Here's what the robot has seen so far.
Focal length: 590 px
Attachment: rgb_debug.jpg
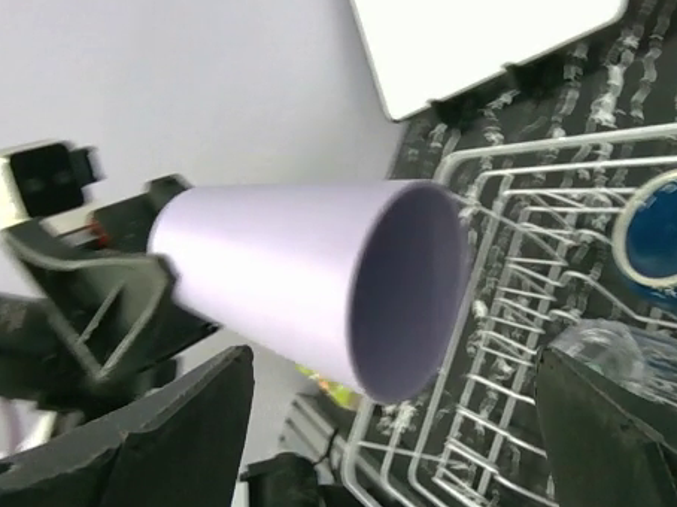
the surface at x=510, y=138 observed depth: 65 cm
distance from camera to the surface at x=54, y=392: 40 cm
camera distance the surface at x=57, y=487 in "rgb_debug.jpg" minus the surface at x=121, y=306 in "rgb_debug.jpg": -23 cm
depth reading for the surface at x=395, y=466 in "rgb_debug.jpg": 64 cm
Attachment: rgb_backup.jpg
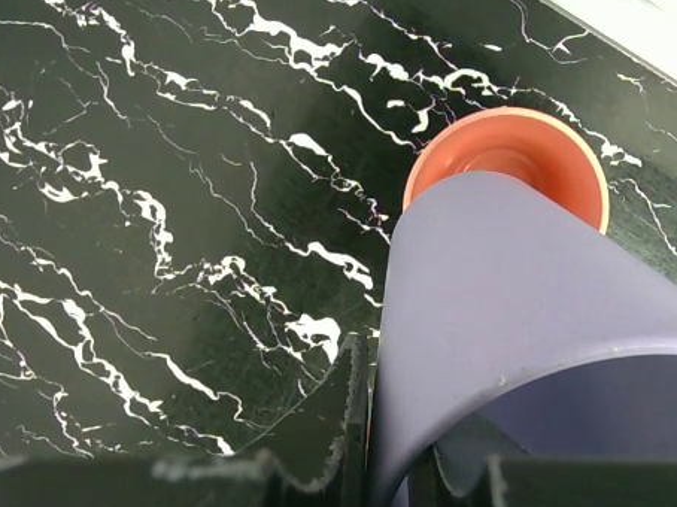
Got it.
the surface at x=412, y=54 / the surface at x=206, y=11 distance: 14 cm
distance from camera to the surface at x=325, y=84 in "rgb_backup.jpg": 39 cm
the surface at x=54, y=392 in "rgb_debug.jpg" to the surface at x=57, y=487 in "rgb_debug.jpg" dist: 38 cm
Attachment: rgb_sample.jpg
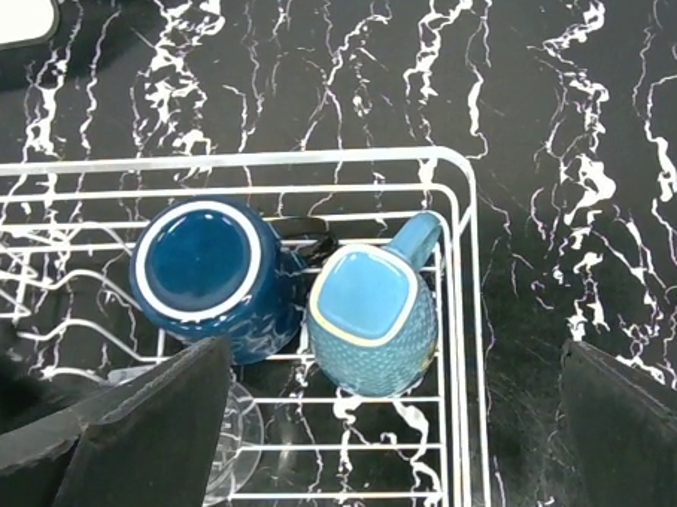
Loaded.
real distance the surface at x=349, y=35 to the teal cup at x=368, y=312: 30 cm
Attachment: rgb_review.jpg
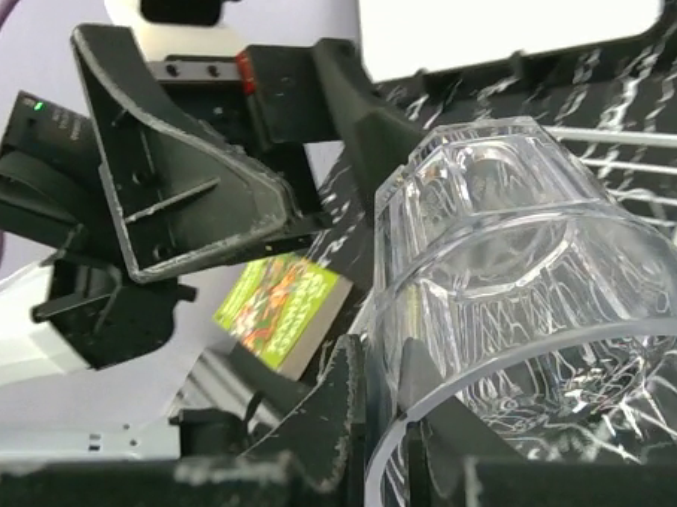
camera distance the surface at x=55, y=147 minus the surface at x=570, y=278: 20 cm
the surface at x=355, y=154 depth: 29 cm
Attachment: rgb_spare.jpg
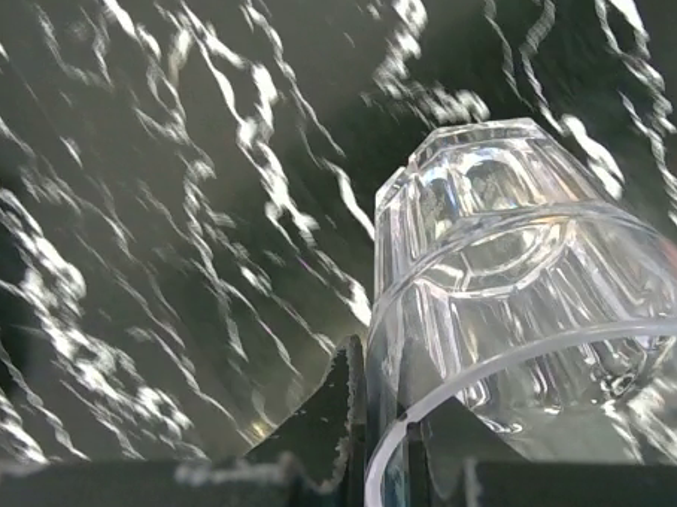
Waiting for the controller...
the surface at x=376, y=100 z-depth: 38 cm
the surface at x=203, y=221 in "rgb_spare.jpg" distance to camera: 43 cm
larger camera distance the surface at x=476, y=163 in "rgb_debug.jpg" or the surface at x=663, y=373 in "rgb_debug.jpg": the surface at x=476, y=163 in "rgb_debug.jpg"
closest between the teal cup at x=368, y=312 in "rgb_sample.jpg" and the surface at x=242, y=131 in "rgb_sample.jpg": the teal cup at x=368, y=312 in "rgb_sample.jpg"
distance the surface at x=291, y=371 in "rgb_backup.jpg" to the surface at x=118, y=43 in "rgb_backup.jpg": 26 cm
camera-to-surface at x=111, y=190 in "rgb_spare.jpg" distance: 45 cm
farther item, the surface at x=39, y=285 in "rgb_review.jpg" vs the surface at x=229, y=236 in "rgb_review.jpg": the surface at x=39, y=285 in "rgb_review.jpg"
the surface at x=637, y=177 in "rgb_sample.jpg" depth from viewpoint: 42 cm
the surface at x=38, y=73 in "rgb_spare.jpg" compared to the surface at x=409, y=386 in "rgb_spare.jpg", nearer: the surface at x=409, y=386 in "rgb_spare.jpg"
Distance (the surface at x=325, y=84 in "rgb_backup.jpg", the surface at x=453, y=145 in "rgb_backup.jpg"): 16 cm
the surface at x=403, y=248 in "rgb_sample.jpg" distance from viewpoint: 32 cm
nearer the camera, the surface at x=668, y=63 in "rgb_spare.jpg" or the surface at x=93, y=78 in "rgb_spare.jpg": the surface at x=668, y=63 in "rgb_spare.jpg"
